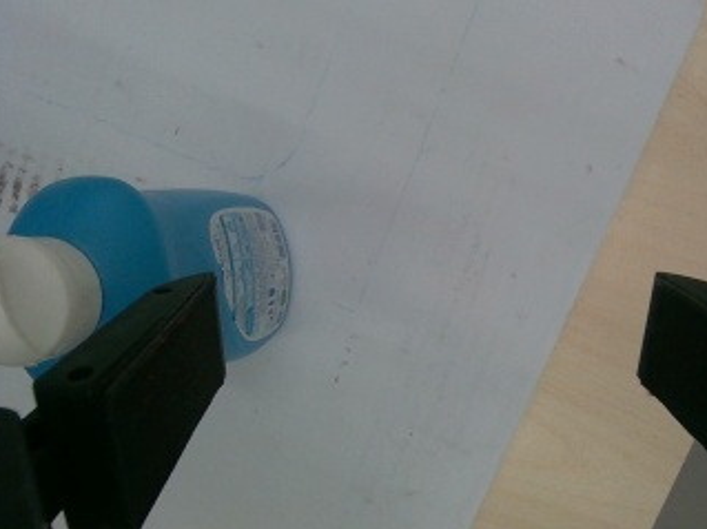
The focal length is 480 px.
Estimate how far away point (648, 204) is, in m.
0.295
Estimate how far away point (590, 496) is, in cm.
31.0
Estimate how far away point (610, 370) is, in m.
0.303
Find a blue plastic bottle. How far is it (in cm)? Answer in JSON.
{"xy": [151, 237], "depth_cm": 17.1}
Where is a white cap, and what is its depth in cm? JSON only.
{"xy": [14, 284], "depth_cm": 13.4}
